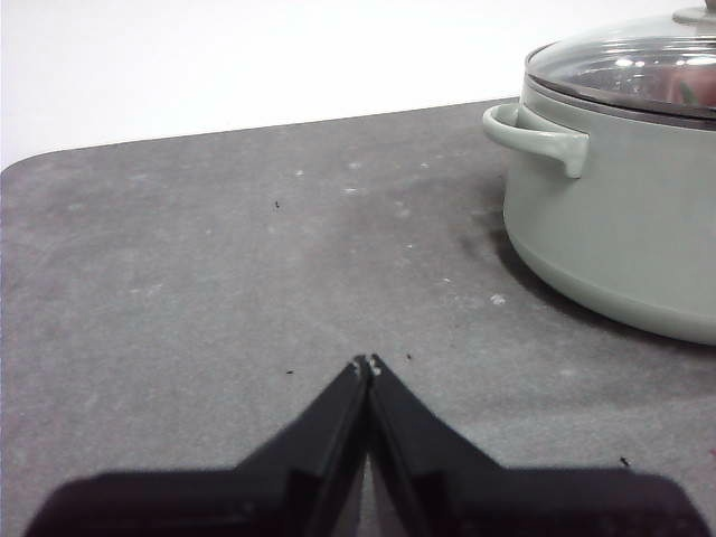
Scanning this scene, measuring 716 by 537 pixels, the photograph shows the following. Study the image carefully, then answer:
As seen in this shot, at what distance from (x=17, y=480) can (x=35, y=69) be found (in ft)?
1.93

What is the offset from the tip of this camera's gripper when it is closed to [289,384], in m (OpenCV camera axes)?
(-0.044, 0.040, 0.162)

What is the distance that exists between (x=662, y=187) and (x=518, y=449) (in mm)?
147

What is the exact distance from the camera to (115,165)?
63.6 centimetres

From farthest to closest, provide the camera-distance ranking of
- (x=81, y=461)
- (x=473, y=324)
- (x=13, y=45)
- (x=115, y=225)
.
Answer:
1. (x=13, y=45)
2. (x=115, y=225)
3. (x=473, y=324)
4. (x=81, y=461)

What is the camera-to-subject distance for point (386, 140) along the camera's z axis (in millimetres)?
655

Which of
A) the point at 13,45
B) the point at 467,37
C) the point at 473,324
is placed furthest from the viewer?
the point at 467,37

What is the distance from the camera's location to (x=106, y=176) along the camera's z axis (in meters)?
0.61

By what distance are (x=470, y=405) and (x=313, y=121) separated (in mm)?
583

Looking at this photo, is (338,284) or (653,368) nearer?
(653,368)

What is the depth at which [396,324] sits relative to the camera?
0.33m

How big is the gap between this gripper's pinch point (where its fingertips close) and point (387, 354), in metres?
0.18

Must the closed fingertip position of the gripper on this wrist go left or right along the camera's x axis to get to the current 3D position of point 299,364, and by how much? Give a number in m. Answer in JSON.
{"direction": "left", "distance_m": 0.040}

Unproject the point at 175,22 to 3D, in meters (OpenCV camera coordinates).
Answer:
(-0.245, -0.316, 0.654)

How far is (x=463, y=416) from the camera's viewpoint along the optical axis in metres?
0.27

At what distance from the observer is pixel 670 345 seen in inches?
11.84

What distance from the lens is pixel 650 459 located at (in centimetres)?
23.8

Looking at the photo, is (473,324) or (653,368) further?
(473,324)

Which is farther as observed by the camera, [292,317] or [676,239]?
[292,317]

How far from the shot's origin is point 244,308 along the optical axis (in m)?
0.36

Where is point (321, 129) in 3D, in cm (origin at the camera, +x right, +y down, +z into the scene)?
(-6.3, -19.7, 71.5)

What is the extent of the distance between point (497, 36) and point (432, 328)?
59.2cm

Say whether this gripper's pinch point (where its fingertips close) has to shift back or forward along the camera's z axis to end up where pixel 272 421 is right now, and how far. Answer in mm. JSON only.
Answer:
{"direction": "forward", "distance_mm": 139}

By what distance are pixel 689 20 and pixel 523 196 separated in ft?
0.44

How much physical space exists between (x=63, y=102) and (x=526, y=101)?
2.035 ft

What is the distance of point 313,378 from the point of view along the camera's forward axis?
0.30 meters

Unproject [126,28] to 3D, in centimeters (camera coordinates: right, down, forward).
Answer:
(-30.3, -30.5, 64.6)
